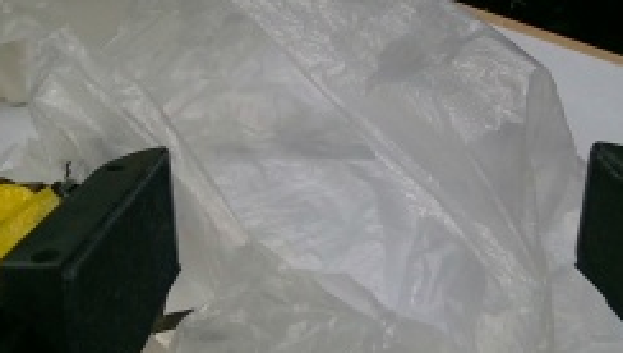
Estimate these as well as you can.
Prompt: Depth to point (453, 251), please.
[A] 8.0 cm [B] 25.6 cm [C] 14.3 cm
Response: [B]

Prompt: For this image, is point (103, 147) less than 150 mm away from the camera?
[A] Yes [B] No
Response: [B]

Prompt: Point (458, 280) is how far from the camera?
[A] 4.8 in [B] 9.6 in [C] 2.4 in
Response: [B]

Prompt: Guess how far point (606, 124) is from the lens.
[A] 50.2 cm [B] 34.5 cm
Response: [B]

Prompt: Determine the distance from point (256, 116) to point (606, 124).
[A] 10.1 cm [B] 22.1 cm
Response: [B]

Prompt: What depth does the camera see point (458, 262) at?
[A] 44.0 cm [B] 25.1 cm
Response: [B]

